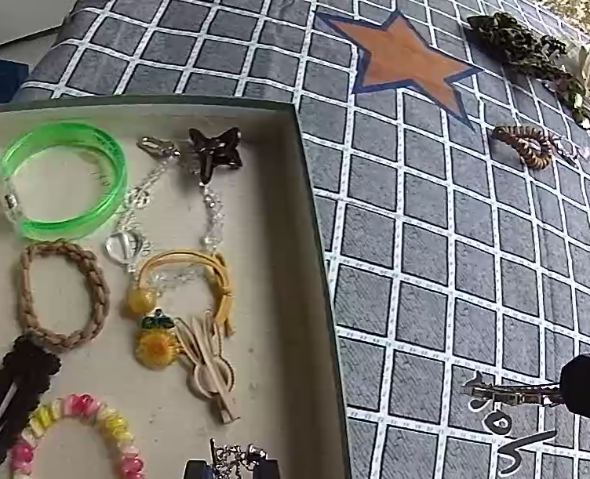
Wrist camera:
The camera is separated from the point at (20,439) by 7.1 inches.
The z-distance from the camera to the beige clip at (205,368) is 8.8 inches.
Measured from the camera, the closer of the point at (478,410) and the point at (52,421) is the point at (52,421).
